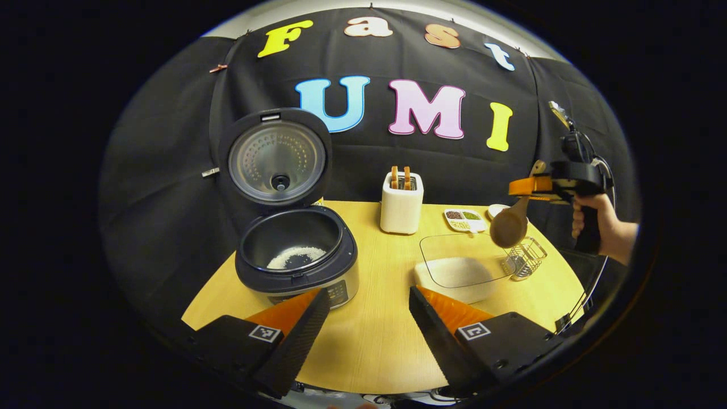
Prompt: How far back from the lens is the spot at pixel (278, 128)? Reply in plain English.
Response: I'd estimate 27.7 centimetres.

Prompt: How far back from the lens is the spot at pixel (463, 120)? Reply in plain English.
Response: I'd estimate 62.4 centimetres.

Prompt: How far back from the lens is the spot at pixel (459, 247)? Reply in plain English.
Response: I'd estimate 49.1 centimetres.

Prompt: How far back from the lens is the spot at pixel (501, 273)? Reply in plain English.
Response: I'd estimate 35.9 centimetres.

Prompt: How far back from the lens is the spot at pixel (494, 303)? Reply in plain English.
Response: I'd estimate 27.9 centimetres.

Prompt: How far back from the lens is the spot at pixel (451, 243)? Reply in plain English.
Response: I'd estimate 51.4 centimetres.

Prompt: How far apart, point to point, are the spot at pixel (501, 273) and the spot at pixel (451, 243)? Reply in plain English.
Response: approx 19.8 centimetres

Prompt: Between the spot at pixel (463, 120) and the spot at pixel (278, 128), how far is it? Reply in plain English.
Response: ~73.8 centimetres

